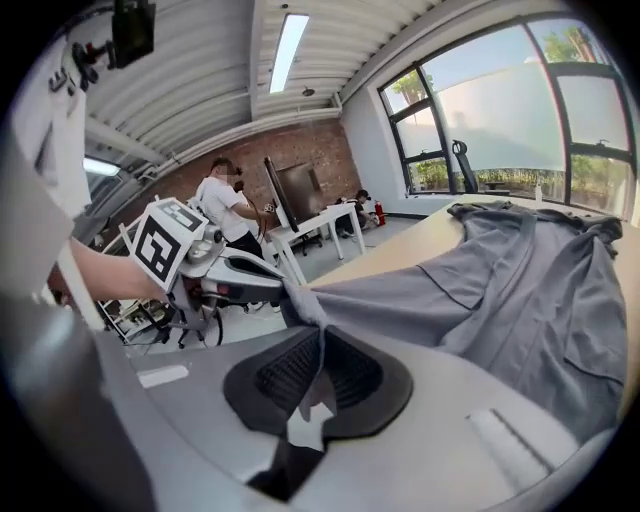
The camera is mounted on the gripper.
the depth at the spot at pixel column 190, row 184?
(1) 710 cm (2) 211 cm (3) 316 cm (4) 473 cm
2
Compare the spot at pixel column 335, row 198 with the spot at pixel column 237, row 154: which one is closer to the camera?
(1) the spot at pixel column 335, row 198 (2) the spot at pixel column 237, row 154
2
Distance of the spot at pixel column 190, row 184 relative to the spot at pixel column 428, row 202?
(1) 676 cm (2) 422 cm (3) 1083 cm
2
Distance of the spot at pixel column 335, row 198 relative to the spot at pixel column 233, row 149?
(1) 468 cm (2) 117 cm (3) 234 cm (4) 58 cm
3
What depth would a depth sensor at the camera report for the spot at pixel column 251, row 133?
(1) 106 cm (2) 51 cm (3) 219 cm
3
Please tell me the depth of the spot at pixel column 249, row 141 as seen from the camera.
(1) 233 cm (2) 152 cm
1
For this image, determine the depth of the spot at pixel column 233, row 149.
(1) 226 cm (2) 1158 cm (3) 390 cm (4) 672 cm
1
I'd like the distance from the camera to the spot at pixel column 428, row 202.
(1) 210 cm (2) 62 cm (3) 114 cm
1
